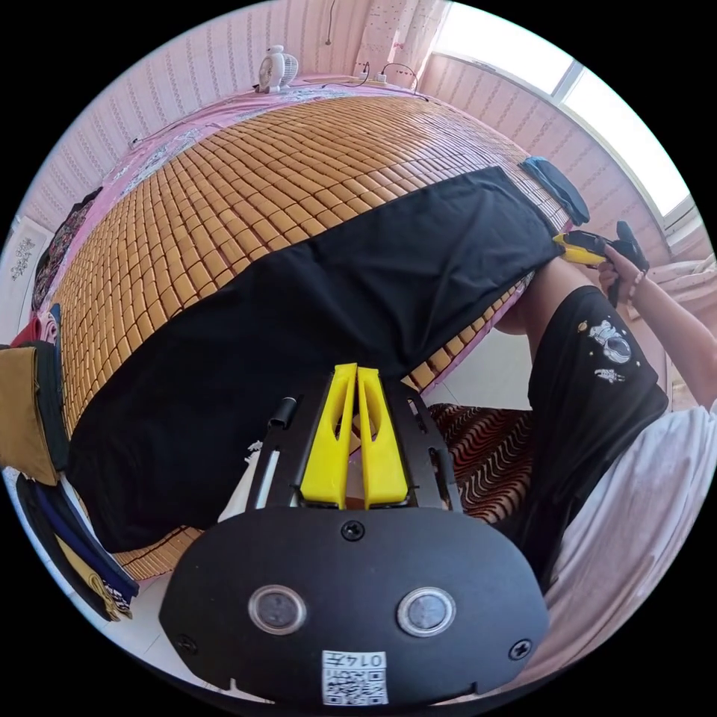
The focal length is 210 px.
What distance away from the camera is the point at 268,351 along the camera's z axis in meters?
0.199

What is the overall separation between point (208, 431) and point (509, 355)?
1.244 m

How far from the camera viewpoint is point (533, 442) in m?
0.256

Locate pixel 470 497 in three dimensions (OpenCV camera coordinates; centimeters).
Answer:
(17.8, 21.2, 27.1)

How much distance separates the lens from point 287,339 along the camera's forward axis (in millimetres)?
203

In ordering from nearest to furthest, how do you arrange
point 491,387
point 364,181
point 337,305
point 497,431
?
point 337,305 → point 364,181 → point 497,431 → point 491,387

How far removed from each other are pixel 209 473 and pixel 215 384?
0.096 meters

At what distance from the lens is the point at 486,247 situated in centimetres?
25.6

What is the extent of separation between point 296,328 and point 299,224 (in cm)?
15.7

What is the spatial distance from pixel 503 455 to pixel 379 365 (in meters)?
0.287

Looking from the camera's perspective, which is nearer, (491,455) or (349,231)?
(349,231)

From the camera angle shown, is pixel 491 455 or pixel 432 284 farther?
pixel 491 455

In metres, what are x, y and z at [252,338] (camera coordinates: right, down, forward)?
(-0.112, -0.028, 0.199)

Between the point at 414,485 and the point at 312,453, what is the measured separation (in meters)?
0.038

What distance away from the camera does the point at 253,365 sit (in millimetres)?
195

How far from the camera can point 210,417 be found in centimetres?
18.0

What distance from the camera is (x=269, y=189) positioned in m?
0.250

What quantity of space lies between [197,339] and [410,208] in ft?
1.087

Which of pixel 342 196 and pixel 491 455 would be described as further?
pixel 491 455

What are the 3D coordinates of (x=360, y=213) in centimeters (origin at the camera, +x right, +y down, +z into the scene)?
(0.0, -20.8, 24.5)

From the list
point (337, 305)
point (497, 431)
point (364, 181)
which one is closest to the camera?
point (337, 305)

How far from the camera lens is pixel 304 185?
25.4cm

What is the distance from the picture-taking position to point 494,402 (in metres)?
0.898
